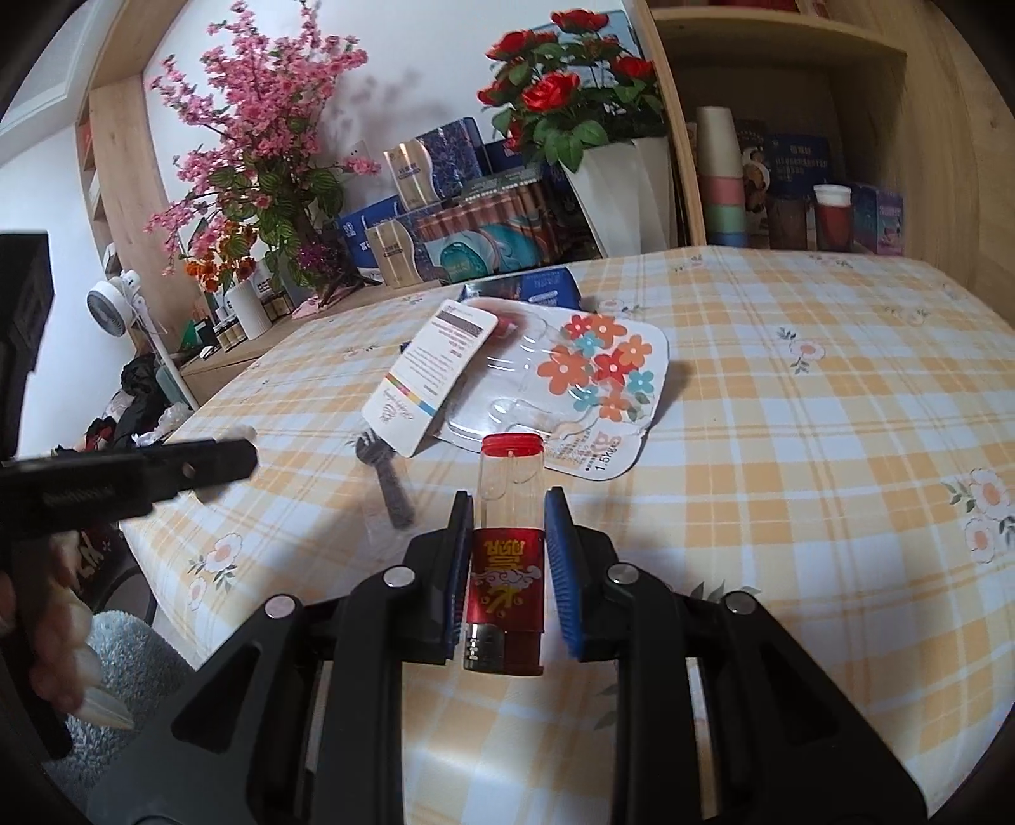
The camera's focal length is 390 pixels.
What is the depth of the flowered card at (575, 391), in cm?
24.3
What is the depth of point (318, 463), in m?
0.272
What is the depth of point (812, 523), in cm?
12.5
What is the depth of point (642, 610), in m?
0.064
